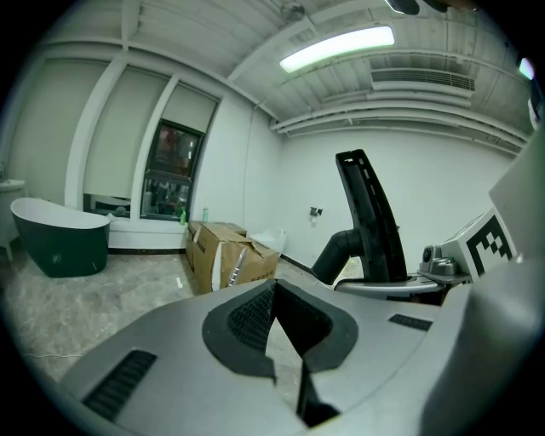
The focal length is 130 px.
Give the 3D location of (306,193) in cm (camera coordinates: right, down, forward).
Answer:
(54.5, -38.6, 217.1)

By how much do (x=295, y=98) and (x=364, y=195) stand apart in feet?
8.299

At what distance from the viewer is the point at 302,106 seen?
1.878 meters

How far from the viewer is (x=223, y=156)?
1.816 m

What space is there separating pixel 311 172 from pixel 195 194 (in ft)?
6.216

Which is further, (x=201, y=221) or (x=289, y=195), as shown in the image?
(x=289, y=195)

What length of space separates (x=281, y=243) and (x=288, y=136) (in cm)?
219.2

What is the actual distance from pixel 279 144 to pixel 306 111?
84.8cm

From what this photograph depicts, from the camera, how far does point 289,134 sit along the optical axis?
8.054 feet

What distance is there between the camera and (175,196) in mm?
1646

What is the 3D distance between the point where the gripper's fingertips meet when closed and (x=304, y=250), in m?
2.133

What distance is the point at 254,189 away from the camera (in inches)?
91.77

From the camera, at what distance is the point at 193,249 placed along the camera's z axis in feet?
3.977

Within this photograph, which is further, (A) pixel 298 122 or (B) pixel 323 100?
(A) pixel 298 122

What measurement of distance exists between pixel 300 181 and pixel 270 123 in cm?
136.0

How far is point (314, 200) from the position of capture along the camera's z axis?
2.070 metres

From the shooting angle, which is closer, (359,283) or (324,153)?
(359,283)

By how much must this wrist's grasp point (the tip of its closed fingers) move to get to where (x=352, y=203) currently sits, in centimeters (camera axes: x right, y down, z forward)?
(9.3, -7.0, 4.2)

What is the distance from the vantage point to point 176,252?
1576 millimetres

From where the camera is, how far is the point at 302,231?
2157mm

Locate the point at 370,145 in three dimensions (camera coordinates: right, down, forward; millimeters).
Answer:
(1465, -1081, 1541)

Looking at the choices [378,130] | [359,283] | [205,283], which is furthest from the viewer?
[378,130]

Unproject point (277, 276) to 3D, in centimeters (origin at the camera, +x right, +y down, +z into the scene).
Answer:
(3.7, 87.5, 175.4)

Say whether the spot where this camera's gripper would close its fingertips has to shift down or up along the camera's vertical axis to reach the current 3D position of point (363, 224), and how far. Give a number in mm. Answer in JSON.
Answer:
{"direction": "up", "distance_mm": 44}

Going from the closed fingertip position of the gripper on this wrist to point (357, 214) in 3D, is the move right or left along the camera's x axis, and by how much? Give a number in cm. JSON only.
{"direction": "right", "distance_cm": 9.2}

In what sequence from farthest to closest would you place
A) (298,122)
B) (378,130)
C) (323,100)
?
(298,122)
(323,100)
(378,130)

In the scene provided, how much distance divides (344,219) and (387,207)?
185.8 cm
